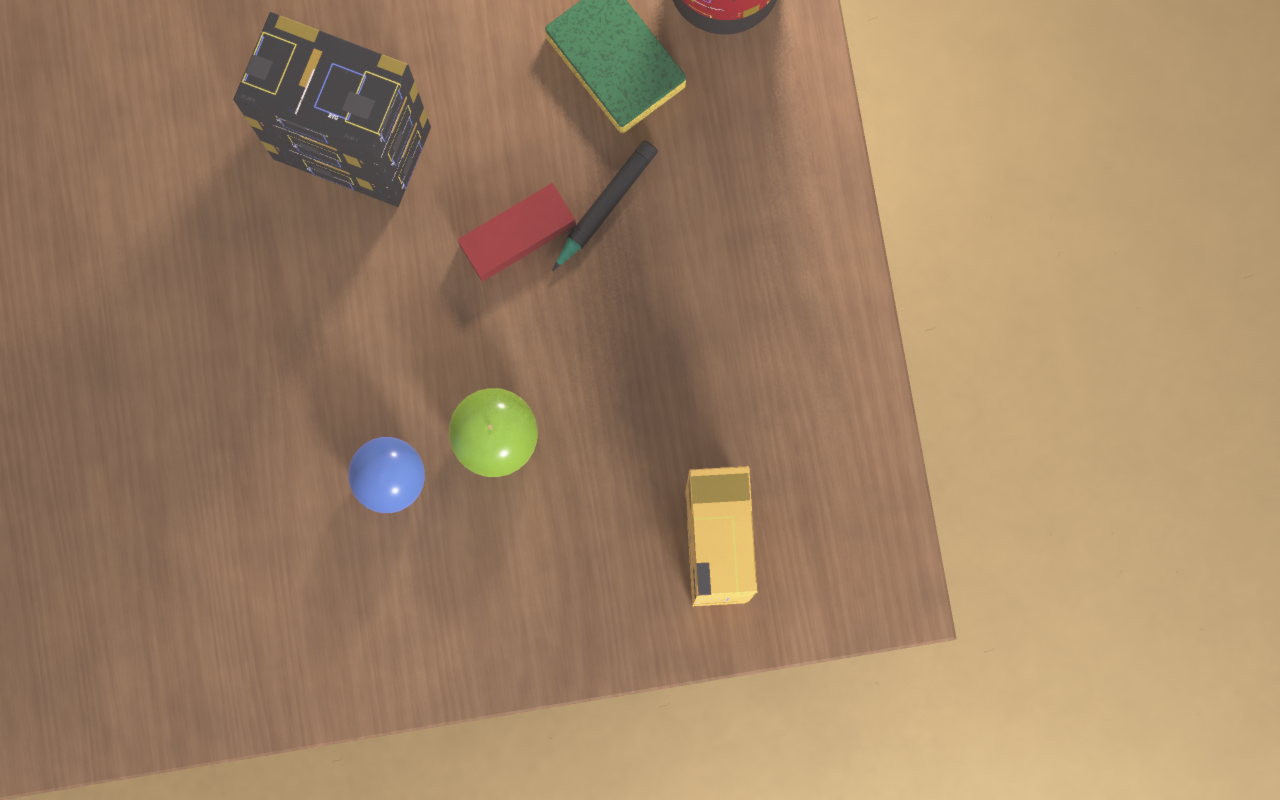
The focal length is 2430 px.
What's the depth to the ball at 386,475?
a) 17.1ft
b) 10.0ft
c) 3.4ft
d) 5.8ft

d

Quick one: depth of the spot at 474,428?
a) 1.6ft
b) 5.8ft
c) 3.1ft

b

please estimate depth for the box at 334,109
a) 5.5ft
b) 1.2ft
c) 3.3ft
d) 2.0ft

a

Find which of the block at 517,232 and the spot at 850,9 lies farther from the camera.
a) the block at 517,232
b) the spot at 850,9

b

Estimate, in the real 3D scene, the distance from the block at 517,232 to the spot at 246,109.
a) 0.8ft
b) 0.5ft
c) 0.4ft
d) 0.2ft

a

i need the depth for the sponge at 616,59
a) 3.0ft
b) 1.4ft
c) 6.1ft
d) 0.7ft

c

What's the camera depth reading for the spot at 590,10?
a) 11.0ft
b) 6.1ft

b

